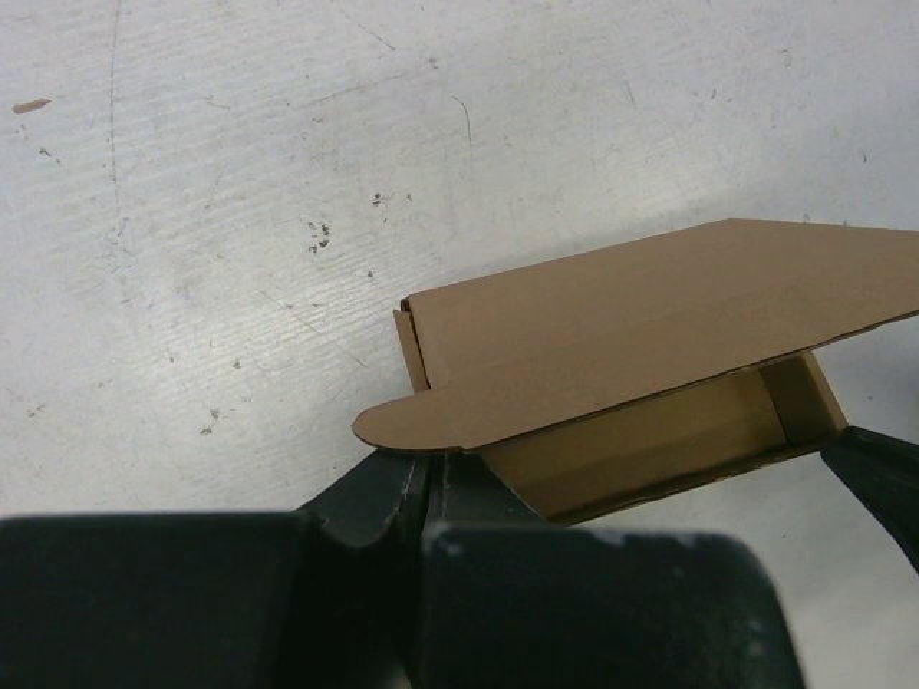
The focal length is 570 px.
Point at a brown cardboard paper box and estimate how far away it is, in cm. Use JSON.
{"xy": [618, 376], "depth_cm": 10.7}
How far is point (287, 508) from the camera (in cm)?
20.7
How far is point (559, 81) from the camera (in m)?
0.221
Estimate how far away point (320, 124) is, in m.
0.211
